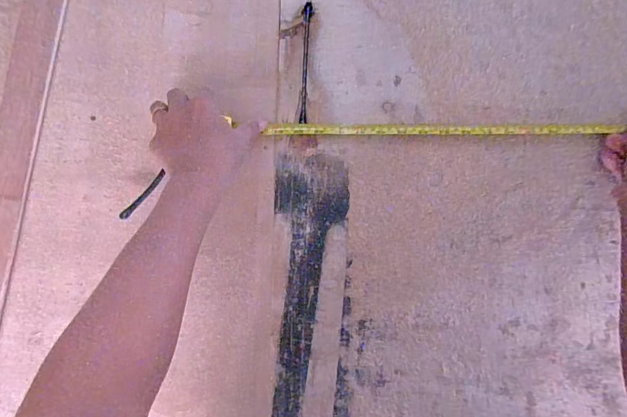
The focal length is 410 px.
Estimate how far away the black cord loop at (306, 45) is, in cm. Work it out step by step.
Opposite edges: (307, 0), (304, 124)
True size ~ 15.7 cm
Size in pixels = sqrt((307 - 304)**2 + (124 - 0)**2) = 124 px
Depth = focal length * true size / size in pixels = 410 * 15.7 / 124 = 51.9 cm
